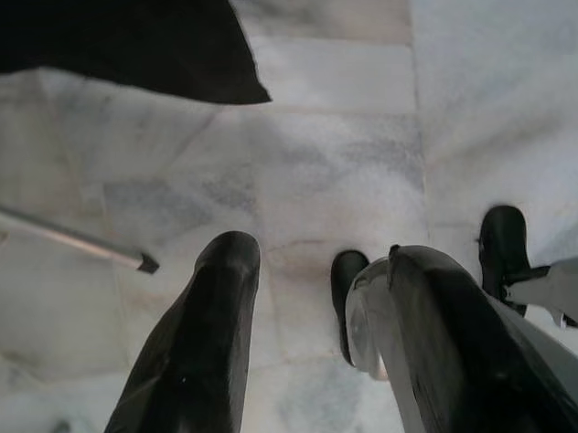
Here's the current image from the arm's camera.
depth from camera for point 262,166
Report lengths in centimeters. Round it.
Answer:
Depth: 64 centimeters.
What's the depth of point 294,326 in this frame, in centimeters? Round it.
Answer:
The depth is 64 centimeters.
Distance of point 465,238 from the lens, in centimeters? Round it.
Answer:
Approximately 62 centimeters.
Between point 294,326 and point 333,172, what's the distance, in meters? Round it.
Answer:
approx 0.27 meters
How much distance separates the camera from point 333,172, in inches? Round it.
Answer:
About 25 inches.
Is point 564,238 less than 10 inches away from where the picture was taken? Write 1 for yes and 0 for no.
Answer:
0
